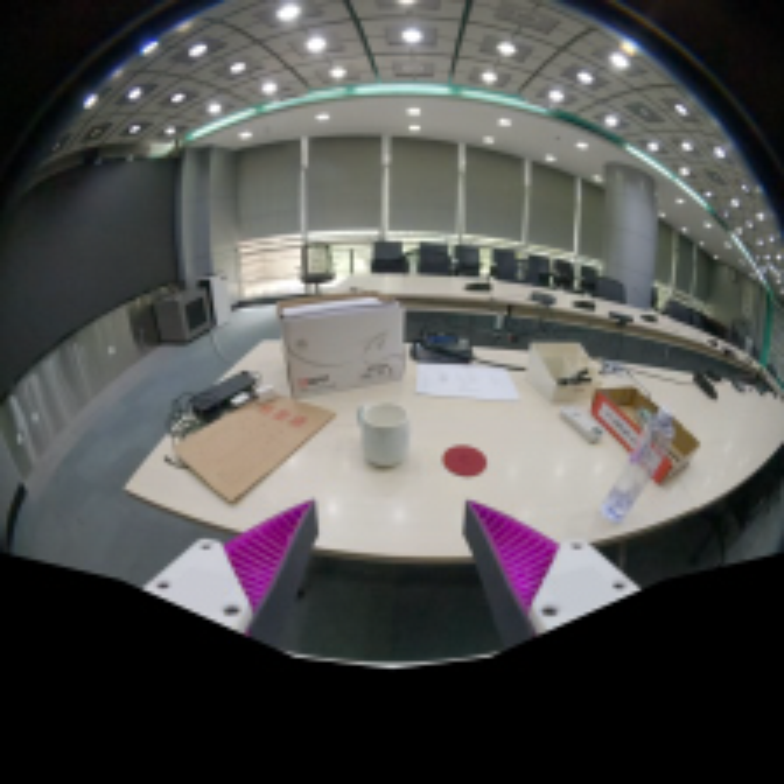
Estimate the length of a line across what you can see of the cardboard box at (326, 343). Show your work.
True size ≈ 31.1 cm
Opposite edges: (284, 350), (401, 332)
Size in the image = √((401 − 284)² + (350 − 332)²) = 118 px
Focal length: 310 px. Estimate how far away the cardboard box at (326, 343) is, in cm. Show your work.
Depth = focal length × true size / size in the image = 310 × 31.1 / 118 = 81.7 cm
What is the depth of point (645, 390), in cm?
89.3
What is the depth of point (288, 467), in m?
0.566
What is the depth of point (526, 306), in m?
1.990
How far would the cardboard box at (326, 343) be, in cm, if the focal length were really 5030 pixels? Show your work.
Depth = focal length × true size / size in the image = 5030 × 31.1 / 118 = 1325.7 cm
